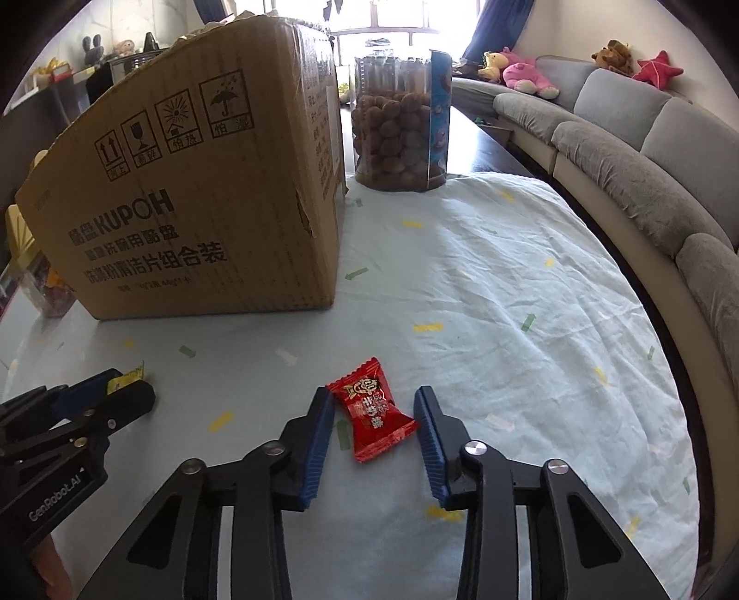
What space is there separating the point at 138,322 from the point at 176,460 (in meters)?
0.12

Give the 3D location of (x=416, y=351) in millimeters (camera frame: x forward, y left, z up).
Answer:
(143, -22, -17)

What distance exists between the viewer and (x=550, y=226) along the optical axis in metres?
0.21

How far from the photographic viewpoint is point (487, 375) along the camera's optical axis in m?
0.13

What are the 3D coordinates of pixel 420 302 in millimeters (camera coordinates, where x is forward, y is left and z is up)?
(164, -27, 9)

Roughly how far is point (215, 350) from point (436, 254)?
0.15 metres

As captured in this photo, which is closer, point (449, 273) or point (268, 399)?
point (268, 399)

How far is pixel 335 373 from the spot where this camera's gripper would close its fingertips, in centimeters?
2.3

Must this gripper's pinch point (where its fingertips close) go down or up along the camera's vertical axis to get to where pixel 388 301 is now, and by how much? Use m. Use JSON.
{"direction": "up", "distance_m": 0.046}

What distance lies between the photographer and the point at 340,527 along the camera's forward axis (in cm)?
9.1

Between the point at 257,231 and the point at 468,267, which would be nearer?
the point at 257,231

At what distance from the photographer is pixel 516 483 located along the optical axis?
0.06 m

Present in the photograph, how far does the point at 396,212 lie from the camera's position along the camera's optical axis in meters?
0.22

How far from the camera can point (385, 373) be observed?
0.14 metres

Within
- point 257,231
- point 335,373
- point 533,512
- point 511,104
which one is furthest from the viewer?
point 511,104

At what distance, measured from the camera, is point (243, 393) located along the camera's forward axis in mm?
131

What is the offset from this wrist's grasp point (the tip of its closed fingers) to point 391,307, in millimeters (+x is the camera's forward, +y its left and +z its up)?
(32, -9, 42)

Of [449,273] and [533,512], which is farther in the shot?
[449,273]

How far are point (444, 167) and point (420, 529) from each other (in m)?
0.28

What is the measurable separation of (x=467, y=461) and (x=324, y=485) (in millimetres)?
63

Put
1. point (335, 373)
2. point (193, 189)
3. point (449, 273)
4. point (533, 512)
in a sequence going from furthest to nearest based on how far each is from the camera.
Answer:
point (449, 273) > point (335, 373) > point (193, 189) > point (533, 512)

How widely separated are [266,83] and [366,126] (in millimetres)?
178

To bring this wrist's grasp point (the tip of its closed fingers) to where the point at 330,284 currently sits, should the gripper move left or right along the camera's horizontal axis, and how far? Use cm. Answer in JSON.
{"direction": "left", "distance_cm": 2.4}

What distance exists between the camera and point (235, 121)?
0.235 feet

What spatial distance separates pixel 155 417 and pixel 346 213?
20.5 centimetres

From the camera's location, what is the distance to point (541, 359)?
13.4 centimetres

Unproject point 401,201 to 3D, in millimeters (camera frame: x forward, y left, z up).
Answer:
(234, -25, 101)
